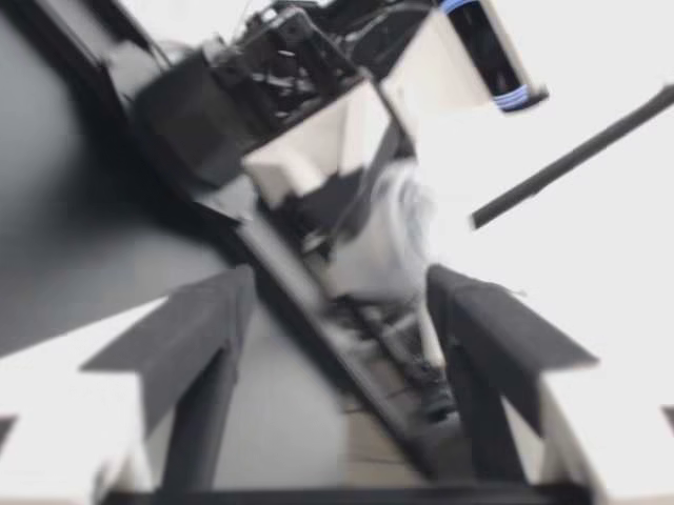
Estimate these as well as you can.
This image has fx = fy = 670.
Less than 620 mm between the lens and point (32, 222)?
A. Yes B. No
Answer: A. Yes
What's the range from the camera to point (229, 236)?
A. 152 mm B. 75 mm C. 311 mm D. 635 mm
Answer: D. 635 mm
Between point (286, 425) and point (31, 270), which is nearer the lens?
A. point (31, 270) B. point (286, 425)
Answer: A. point (31, 270)
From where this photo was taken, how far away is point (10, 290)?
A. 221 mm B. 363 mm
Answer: B. 363 mm
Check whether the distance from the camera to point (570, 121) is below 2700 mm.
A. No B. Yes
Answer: B. Yes
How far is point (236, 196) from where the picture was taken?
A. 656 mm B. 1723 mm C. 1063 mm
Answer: A. 656 mm
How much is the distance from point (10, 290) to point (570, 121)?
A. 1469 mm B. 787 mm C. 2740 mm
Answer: A. 1469 mm
